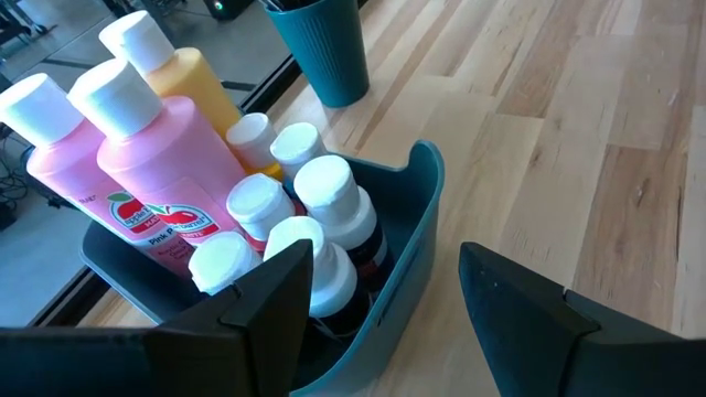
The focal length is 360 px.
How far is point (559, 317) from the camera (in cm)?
6.3
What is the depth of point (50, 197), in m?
1.407
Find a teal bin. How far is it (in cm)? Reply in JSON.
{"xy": [403, 189], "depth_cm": 22.3}
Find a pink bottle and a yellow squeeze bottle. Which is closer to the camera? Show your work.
Pink bottle: at (166, 156), depth ~ 14.9 cm
Yellow squeeze bottle: at (174, 71), depth ~ 18.9 cm
Depths: 14.9 < 18.9
Closer to the camera: pink bottle
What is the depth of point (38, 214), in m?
2.030
